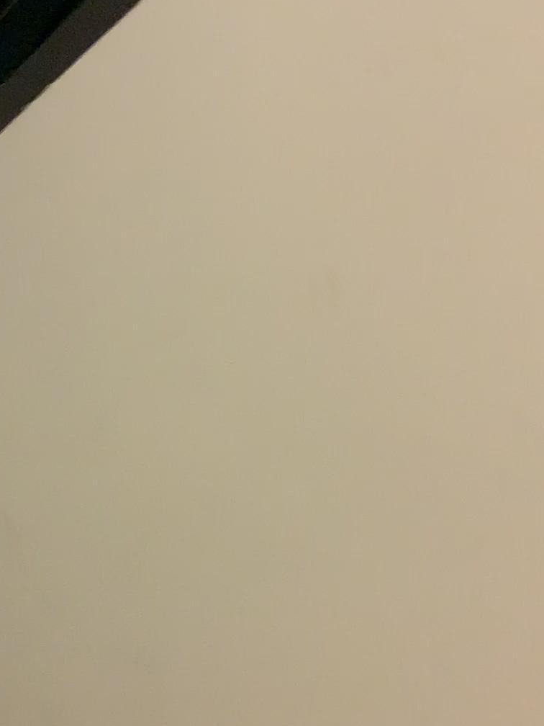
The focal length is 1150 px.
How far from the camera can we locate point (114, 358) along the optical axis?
1.13 metres

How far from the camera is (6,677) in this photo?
131cm

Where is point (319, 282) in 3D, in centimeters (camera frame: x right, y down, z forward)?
(4, -6, 90)

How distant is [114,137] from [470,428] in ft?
1.72

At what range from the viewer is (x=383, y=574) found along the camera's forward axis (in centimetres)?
84

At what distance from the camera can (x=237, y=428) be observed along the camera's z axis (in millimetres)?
969

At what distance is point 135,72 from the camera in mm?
1101

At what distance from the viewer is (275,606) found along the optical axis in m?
0.93

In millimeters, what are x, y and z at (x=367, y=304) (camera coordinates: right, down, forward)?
(69, -43, 855)

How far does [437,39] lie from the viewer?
0.81m

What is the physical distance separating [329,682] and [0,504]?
1.89 feet

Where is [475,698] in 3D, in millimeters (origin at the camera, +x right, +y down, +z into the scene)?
(136, 225, 775)

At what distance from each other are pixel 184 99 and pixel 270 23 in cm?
13

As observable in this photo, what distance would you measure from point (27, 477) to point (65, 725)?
0.27 metres

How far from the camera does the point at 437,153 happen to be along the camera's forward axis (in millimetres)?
808

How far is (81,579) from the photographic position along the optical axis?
46.3 inches
